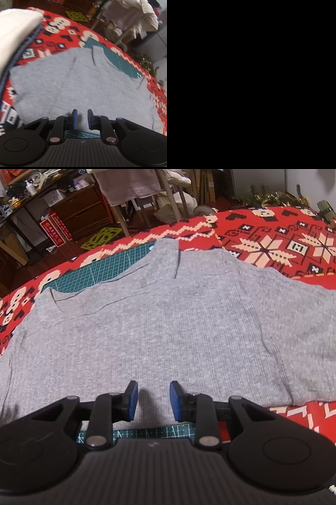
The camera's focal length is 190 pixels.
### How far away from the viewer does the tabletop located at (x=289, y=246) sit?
About 234 millimeters.

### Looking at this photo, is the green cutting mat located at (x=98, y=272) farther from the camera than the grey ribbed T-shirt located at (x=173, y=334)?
Yes.

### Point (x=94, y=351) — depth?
About 219 millimeters.

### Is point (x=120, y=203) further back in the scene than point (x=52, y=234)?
No.

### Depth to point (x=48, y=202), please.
About 1216 millimeters.

